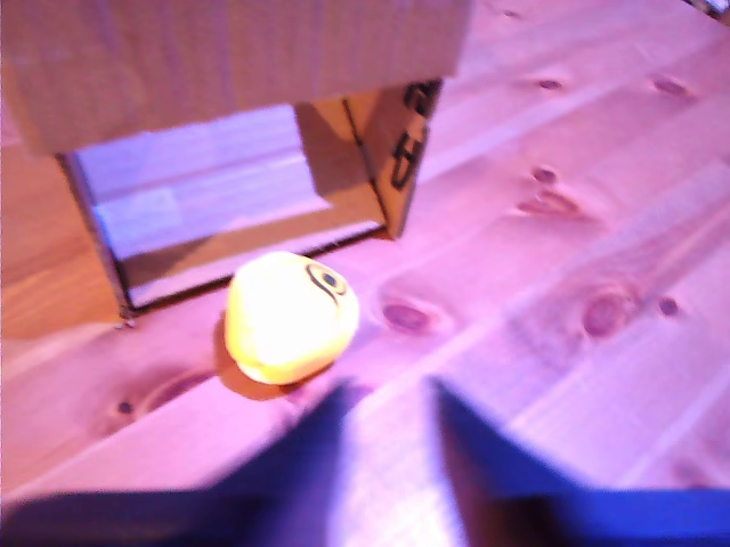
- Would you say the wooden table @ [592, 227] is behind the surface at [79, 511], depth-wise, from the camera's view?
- yep
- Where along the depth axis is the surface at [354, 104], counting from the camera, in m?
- 0.277 m
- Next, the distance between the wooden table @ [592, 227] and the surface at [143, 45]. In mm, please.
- 268 mm
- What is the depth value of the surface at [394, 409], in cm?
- 23.4 cm
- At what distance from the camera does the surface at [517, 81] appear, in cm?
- 39.8 cm
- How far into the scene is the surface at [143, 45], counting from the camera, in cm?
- 14.5 cm
